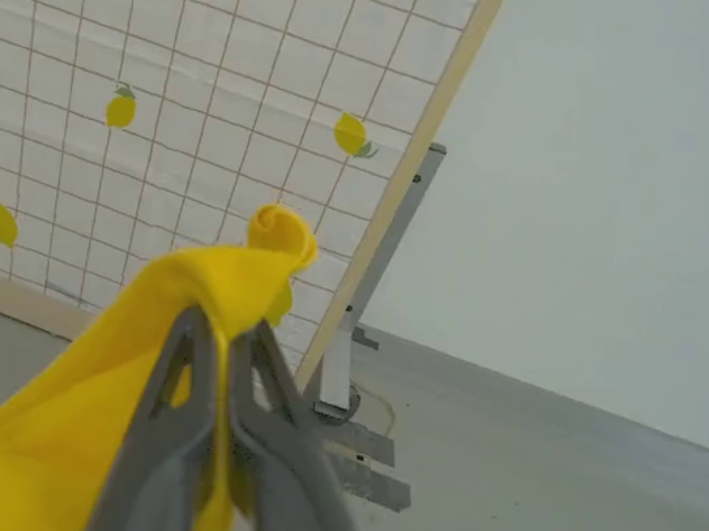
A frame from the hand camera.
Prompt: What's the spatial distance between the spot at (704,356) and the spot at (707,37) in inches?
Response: about 17.4 inches

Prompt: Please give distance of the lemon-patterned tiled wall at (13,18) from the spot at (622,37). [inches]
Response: about 25.4 inches

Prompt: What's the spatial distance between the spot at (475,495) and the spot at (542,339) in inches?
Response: about 9.4 inches

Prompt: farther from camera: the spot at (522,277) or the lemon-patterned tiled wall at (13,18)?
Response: the spot at (522,277)

